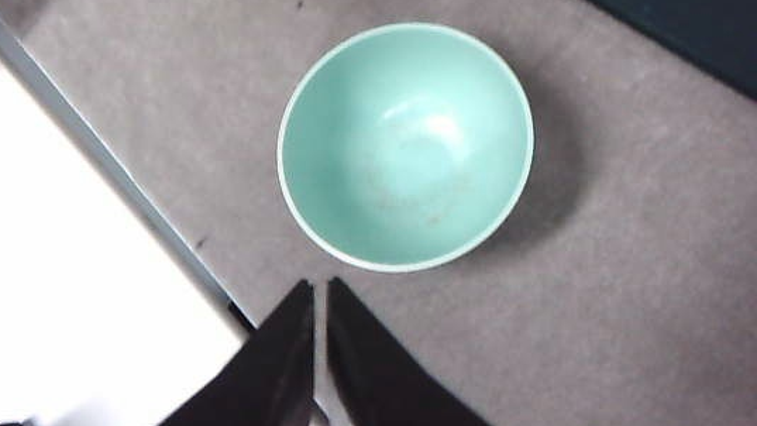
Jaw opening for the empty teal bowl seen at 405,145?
11.9 centimeters
